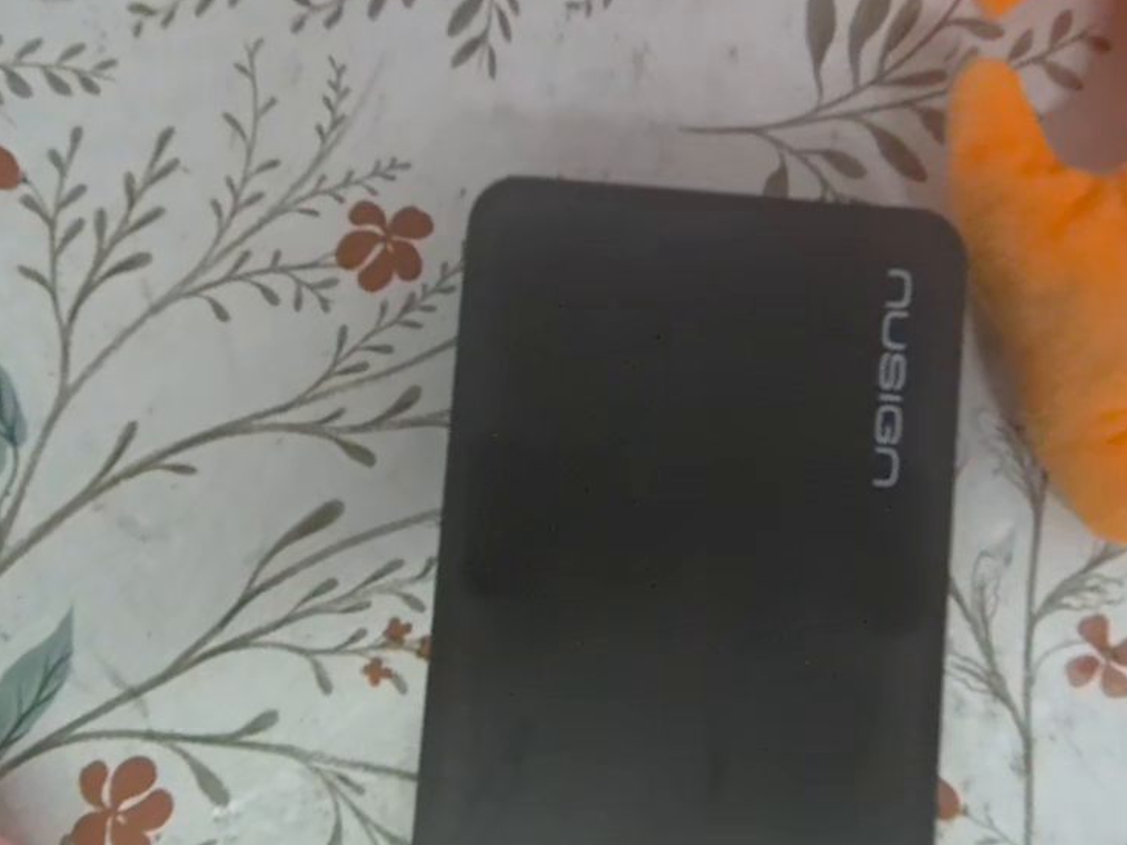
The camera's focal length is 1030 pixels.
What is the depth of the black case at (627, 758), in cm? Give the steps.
Actual size ≈ 6.8 cm
Opposite edges: (422, 747), (935, 777)
Size in the image = √((935 − 422)² + (777 − 747)²) = 514 px
Distance from the camera = focal length × actual size ÷ size in the image = 1030 × 6.8 ÷ 514 = 13.6 cm
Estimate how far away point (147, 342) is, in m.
0.165
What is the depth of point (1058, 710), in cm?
16.1
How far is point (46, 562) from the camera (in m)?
0.162
